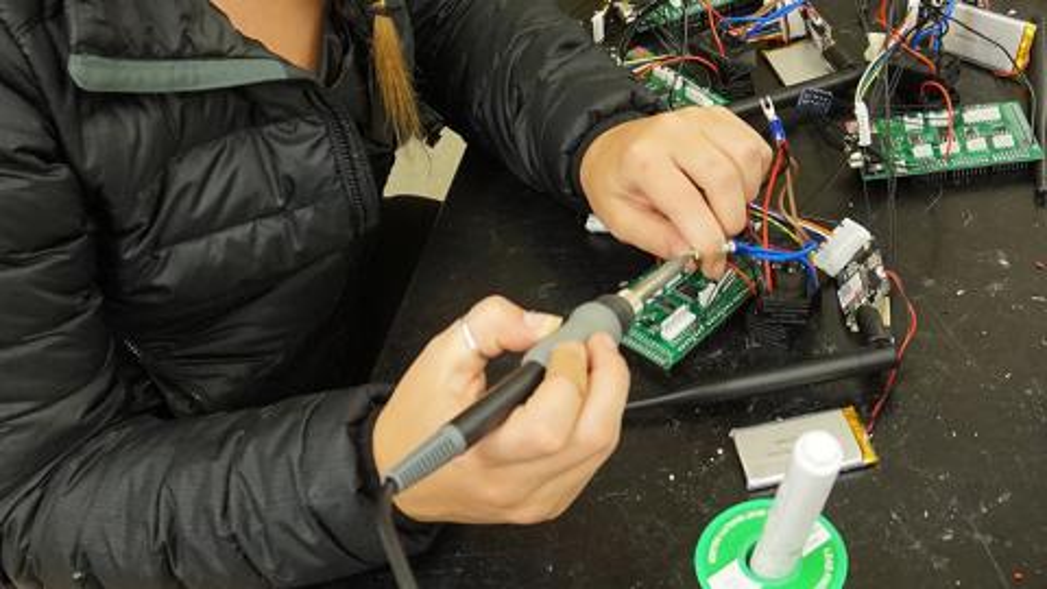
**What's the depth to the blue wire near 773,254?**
about 73.0 cm

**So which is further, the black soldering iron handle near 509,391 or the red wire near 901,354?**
the red wire

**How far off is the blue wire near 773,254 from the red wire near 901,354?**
about 8.3 cm

